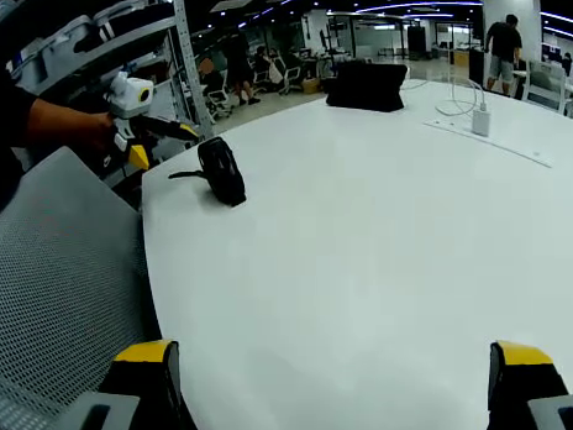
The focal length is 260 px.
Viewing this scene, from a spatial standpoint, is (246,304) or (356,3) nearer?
(246,304)

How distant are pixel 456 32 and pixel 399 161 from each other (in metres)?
6.603

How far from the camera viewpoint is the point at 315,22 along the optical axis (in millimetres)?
5099

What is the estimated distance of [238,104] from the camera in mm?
4665

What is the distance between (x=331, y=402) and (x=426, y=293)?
12.0 cm

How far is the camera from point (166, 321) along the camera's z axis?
23.1 cm

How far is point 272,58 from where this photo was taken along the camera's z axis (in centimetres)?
469.3

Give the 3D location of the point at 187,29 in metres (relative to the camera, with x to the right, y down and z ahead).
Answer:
(-0.470, -0.805, 0.878)

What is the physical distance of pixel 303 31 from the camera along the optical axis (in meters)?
5.243

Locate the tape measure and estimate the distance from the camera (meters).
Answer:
[221,171], 0.358 meters

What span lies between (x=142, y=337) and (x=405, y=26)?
7066 mm

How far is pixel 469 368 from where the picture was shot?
0.420ft

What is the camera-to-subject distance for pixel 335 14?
191.66 inches

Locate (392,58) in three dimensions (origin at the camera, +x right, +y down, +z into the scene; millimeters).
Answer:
(2279, -3651, 4909)

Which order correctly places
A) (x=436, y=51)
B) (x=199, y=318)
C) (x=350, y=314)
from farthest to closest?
(x=436, y=51)
(x=199, y=318)
(x=350, y=314)

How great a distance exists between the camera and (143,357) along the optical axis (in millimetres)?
87

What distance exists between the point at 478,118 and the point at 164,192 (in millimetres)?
646

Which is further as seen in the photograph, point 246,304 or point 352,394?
point 246,304

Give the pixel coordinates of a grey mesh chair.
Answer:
(38,290)
